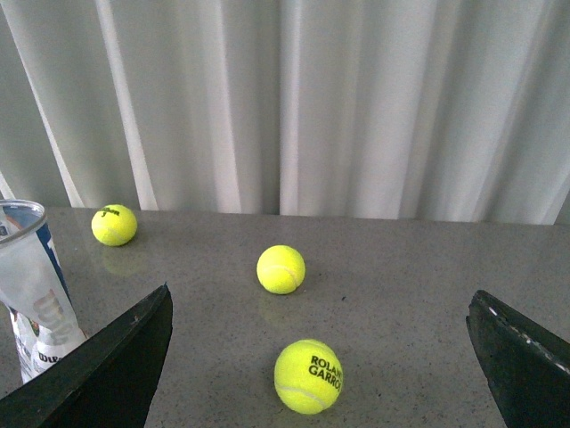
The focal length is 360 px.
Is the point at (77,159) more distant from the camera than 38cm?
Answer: Yes.
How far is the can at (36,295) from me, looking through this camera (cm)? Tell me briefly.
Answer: About 25.4cm from the camera.
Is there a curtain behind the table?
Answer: Yes, a pale grey one.
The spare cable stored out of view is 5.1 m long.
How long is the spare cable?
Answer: 5.1 m
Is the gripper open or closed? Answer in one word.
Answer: Open
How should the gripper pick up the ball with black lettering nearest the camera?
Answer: Close the jaws around the middle of the ball and squeeze gently so it doesn't roll away.
